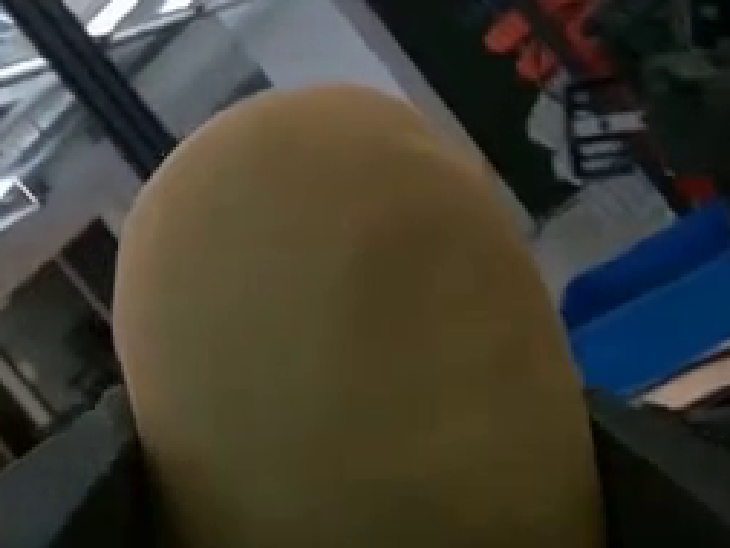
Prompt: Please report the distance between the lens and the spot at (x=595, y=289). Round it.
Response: Somewhere near 273 cm.

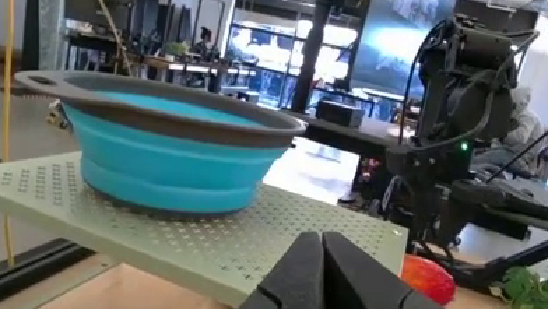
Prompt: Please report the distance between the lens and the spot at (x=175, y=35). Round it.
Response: Somewhere near 508 cm.

